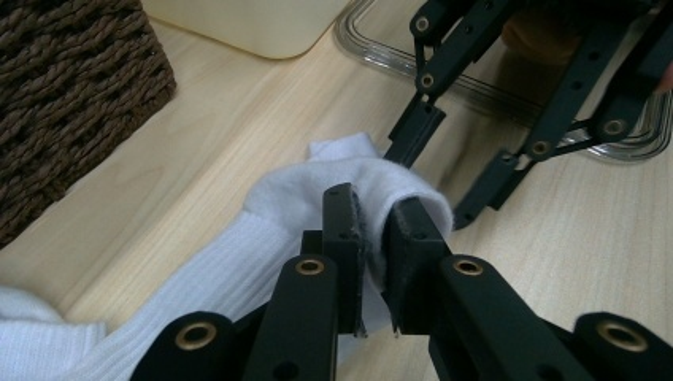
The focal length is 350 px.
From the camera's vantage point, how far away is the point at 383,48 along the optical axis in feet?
0.73

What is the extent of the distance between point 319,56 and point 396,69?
0.160ft

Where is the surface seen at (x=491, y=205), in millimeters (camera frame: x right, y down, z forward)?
(67, 6, 148)

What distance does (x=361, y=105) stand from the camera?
19.8 centimetres

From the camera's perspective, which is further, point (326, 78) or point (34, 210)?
point (326, 78)

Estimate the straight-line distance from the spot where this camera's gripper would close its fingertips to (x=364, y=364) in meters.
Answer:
0.06

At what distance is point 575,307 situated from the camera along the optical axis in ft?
0.47

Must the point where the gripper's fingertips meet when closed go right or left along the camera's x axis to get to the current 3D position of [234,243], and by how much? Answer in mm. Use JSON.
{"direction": "left", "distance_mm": 53}

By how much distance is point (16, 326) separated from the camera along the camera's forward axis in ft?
0.33

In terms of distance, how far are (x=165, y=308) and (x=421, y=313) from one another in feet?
0.30

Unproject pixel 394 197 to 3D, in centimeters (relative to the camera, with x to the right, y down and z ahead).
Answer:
(1.6, 0.2, 9.4)

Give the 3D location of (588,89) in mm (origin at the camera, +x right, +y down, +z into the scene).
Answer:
(88, -35, 119)

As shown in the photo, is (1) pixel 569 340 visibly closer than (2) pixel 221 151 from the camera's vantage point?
Yes

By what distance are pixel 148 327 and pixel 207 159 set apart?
0.289 ft

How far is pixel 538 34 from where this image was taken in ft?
0.51

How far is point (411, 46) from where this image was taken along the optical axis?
22.3 cm

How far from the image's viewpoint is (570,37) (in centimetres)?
15.0

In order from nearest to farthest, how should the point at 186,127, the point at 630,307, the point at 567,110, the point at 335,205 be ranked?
1. the point at 335,205
2. the point at 567,110
3. the point at 630,307
4. the point at 186,127

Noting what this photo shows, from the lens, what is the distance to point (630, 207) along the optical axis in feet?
0.55

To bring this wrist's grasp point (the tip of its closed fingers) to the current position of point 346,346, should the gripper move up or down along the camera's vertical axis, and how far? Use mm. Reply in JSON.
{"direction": "down", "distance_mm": 49}

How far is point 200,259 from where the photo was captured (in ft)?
0.45

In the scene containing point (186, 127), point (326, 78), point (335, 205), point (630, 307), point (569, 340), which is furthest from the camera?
point (326, 78)

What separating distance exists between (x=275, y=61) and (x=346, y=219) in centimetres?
16.4

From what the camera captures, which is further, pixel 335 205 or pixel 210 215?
pixel 210 215

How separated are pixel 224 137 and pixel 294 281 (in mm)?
137

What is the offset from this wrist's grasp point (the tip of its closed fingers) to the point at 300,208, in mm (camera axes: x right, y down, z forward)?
(-24, 0, 23)

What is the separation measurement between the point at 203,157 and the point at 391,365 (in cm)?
13.1
